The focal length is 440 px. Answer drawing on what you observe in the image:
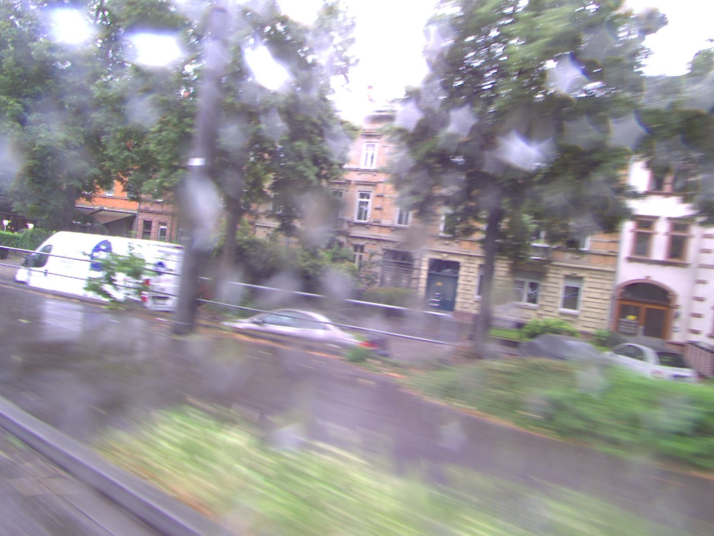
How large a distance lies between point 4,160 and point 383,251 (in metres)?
20.1

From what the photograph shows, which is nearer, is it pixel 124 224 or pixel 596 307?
pixel 596 307

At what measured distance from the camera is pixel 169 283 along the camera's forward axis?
1271cm

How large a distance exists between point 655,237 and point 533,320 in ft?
28.1

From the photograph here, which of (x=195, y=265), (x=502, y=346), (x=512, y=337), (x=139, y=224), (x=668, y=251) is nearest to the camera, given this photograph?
(x=195, y=265)

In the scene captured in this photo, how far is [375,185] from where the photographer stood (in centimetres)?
3064

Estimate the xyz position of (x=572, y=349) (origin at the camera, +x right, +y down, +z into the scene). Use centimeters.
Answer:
(685, 251, 1360)

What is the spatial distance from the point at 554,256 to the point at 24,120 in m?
28.4

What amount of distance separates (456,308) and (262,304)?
511 inches

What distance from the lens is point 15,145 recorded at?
18533 mm

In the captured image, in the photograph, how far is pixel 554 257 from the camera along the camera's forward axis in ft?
85.1

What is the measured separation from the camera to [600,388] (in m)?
4.48

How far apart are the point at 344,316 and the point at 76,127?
48.7ft

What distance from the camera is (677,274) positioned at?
913 inches

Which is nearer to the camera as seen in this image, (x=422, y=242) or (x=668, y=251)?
(x=668, y=251)

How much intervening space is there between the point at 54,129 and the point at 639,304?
3002cm

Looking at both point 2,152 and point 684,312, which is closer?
point 2,152

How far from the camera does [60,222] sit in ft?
76.7

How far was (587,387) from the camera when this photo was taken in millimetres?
4726

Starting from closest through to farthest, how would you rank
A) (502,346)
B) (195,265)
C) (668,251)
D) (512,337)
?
(195,265) < (502,346) < (512,337) < (668,251)

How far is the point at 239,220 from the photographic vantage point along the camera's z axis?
72.0 ft

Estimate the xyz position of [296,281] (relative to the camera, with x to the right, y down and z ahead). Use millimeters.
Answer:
(-3349, 744, 24782)

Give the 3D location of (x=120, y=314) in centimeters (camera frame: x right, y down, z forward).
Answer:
(-460, 87, 885)
